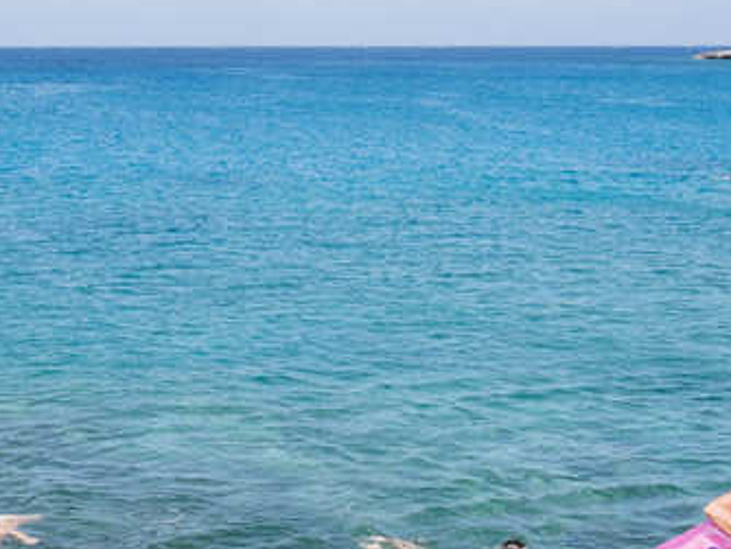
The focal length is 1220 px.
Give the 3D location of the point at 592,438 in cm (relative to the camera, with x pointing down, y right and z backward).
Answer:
(239, 327, -1809)

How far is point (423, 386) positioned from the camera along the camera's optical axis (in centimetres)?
2054

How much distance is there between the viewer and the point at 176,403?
19.3m

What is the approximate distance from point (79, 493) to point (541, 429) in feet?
22.9

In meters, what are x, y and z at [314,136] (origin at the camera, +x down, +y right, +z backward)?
(-8.08, -3.06, -72.09)

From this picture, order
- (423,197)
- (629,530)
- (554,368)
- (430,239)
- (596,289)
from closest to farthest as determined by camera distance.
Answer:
(629,530), (554,368), (596,289), (430,239), (423,197)

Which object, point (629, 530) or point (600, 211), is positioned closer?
point (629, 530)

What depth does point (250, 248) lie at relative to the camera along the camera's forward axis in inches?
1317

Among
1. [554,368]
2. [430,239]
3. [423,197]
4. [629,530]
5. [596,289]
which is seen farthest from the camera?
[423,197]

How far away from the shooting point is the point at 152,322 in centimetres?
2448

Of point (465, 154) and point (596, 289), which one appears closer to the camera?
point (596, 289)

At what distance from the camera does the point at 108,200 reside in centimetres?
4273

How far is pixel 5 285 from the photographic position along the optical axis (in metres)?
27.7

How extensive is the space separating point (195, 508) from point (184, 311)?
10.6 metres

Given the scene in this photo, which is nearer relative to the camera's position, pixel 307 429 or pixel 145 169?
pixel 307 429

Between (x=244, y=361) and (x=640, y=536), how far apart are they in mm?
9005

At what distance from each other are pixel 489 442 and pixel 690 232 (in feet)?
69.2

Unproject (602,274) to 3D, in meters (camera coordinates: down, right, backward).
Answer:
(0.02, 5.71, -30.37)

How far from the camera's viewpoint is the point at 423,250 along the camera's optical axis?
33724mm

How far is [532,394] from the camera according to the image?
20.1 metres

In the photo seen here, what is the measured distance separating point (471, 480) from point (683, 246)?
19887 millimetres

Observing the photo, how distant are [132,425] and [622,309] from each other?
12.3 metres

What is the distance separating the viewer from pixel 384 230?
3704cm
